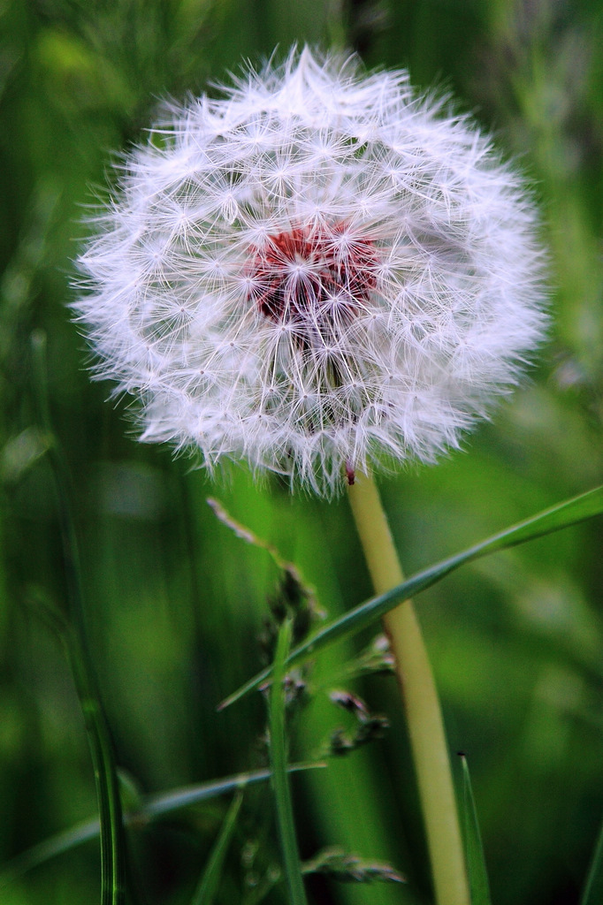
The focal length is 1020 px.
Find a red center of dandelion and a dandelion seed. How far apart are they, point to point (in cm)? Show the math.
Red center of dandelion: pixel (313, 274), depth: about 9.3 cm
Dandelion seed: pixel (316, 273), depth: about 9.3 cm
Offset in the image plane: about 0.0 cm
Depth offset = 9.3 - 9.3 = 0.0 cm
Distance = sqrt(offset in the image plane^2 + depth offset^2) = sqrt(0.0^2 + 0.0^2) = 0.0 cm
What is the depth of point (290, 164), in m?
0.10
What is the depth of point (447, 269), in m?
0.10
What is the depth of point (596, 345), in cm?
11.1
